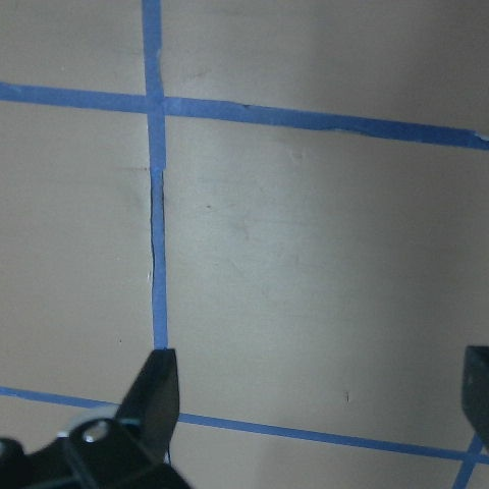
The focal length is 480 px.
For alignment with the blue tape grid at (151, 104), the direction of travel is left.
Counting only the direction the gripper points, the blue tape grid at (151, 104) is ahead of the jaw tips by 4.9 in.
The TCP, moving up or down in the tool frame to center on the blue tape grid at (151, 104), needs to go 3.6 in up.
